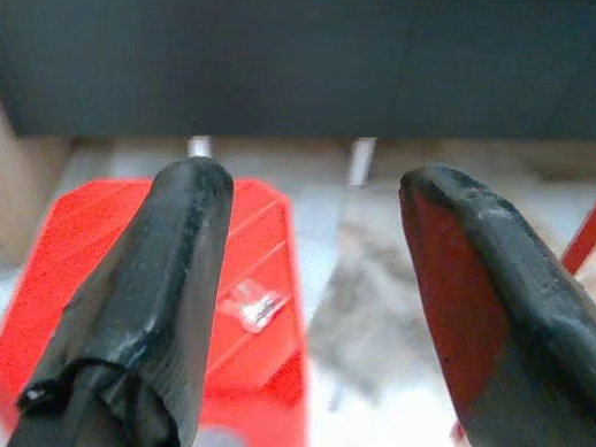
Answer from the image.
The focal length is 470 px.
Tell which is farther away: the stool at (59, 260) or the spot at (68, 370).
The stool at (59, 260).

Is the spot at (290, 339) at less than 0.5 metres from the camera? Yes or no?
Yes.

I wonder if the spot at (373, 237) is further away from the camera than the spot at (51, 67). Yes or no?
Yes.

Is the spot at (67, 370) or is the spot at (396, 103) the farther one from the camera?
The spot at (396, 103).

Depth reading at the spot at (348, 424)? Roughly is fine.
0.80 metres.

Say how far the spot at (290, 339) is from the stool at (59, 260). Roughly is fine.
0.25 metres.

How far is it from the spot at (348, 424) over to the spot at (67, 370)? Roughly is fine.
0.82 metres.

